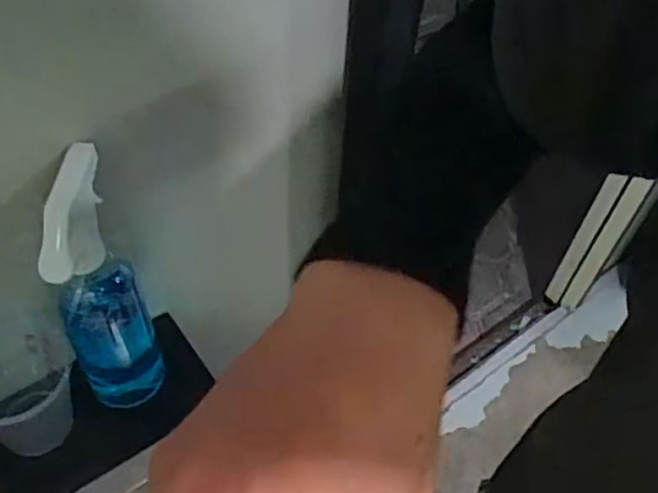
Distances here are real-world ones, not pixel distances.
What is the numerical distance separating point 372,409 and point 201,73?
1.077 ft

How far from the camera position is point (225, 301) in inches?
25.23

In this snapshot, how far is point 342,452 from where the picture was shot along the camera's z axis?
6.85 inches

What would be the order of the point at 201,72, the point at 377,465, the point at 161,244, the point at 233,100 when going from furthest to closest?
the point at 161,244
the point at 233,100
the point at 201,72
the point at 377,465

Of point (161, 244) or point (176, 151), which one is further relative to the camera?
point (161, 244)

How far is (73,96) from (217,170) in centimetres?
13.3

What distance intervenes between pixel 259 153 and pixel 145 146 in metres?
0.101

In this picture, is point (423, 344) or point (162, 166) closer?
point (423, 344)

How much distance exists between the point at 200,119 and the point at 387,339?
13.26 inches

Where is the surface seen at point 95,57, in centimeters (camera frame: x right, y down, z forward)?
(-15.5, -12.5, 42.7)

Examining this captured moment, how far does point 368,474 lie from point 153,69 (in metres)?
0.344

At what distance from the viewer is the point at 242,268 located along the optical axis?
638 millimetres

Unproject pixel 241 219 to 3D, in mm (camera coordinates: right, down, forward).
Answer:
(-83, -26, 605)

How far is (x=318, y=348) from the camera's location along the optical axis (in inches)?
8.12

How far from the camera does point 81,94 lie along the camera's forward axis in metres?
0.455

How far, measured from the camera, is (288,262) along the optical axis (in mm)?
662

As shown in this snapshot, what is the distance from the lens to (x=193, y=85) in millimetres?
457

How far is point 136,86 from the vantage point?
448 mm

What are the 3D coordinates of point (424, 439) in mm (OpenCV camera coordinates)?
(28, 56, 186)

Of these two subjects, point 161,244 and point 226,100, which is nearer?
point 226,100

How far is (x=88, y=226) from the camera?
42.4 centimetres

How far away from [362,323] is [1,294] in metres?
0.378

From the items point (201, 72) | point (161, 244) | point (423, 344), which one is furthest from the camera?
point (161, 244)
